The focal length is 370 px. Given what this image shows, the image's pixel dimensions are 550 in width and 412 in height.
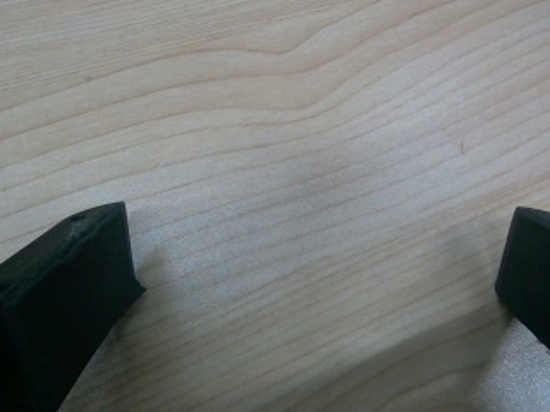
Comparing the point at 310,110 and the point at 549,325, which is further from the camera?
the point at 310,110

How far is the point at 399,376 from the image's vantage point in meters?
0.087

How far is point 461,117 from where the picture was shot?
11.8 centimetres

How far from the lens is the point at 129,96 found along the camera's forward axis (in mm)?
122

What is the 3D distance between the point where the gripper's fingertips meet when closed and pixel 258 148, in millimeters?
30

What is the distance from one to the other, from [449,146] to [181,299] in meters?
0.090

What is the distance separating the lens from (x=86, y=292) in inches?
2.73

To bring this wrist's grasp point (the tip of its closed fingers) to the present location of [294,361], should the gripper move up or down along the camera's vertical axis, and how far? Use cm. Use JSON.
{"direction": "down", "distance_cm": 3.0}

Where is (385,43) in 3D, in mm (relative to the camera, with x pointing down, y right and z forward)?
(-58, 39, 132)

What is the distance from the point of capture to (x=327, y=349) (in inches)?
3.54

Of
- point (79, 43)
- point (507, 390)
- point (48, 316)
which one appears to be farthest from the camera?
point (79, 43)

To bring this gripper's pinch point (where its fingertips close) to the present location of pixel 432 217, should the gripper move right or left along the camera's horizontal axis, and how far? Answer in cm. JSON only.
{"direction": "right", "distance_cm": 3.3}

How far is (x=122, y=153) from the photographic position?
0.371 ft

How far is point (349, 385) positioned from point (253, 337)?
0.025 m

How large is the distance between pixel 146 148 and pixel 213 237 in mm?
36

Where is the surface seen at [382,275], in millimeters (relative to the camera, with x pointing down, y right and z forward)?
(18, 28, 97)

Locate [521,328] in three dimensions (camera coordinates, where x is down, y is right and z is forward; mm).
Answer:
(31, 61, 91)

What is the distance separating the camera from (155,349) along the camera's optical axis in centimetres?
9.0

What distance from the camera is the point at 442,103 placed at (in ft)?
0.395

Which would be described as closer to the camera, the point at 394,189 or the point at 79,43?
the point at 394,189

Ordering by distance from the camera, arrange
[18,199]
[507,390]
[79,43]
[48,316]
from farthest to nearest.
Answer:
1. [79,43]
2. [18,199]
3. [507,390]
4. [48,316]

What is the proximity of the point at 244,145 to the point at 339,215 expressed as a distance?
0.036 m

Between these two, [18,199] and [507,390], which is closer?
[507,390]

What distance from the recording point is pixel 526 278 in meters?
0.077

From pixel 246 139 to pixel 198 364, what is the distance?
0.064 m

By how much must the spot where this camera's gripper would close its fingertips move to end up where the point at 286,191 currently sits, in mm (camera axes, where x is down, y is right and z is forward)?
(-12, -8, -6)
